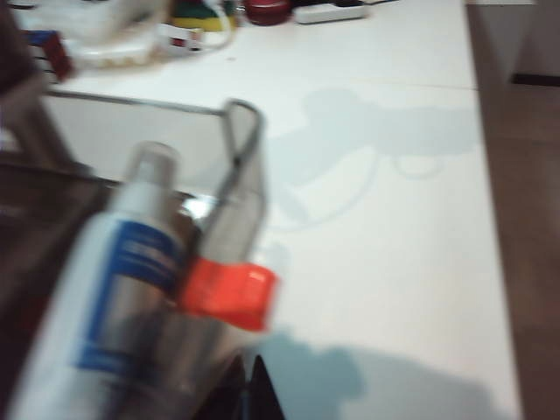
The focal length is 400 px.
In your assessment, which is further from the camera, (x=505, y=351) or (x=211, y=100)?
(x=211, y=100)

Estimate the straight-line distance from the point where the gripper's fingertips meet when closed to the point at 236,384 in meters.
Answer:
0.010

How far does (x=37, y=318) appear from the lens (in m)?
0.155

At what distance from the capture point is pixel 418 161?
42.1 centimetres

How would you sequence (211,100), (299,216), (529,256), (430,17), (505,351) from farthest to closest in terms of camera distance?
(529,256)
(430,17)
(211,100)
(299,216)
(505,351)

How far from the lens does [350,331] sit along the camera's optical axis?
11.19 inches

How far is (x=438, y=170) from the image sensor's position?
1.343ft

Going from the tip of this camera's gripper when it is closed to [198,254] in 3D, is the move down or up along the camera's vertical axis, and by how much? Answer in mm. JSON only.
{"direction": "up", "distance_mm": 25}

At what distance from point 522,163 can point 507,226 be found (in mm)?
395

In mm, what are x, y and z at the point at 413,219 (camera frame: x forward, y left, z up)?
(361, -114, -7)

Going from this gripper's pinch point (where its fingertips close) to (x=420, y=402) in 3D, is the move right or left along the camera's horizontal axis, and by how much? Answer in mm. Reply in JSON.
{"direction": "right", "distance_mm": 91}

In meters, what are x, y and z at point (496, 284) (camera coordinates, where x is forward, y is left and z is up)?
(0.304, -0.159, -0.056)

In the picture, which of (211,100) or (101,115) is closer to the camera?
(101,115)

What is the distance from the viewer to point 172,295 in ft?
0.369

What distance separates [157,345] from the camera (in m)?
0.104

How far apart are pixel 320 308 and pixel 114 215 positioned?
20.6 centimetres

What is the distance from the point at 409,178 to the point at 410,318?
16.3 cm

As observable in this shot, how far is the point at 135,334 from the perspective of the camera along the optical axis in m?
0.098

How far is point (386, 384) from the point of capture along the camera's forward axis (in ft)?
0.841

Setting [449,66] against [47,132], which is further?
[449,66]

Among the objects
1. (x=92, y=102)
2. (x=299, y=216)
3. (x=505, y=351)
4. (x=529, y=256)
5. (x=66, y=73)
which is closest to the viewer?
(x=92, y=102)

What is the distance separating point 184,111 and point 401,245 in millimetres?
243

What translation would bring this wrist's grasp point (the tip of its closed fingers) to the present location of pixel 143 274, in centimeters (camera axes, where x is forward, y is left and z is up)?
(1.4, 3.0, 2.1)

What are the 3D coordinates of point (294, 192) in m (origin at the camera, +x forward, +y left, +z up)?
(0.397, -0.007, 0.019)

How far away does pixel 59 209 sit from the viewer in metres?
0.166

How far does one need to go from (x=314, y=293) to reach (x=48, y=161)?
20.6 centimetres

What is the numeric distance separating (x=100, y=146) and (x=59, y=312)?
94 mm
